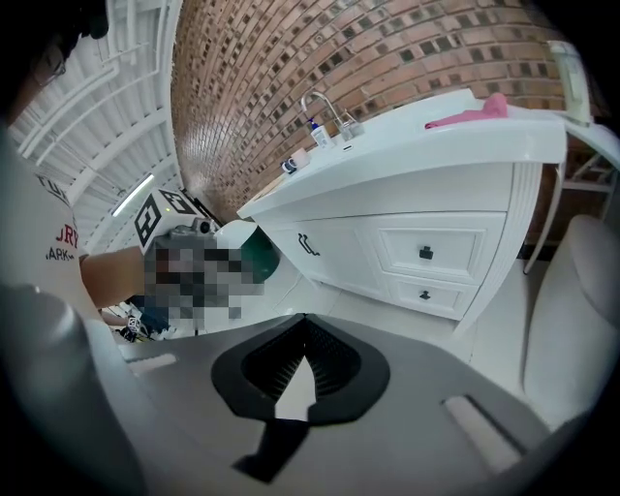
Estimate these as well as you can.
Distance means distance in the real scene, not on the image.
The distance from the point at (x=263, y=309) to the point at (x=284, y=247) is 34 inches.
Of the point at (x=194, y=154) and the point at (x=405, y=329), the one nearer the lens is the point at (x=405, y=329).
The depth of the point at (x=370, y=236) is 16 inches.
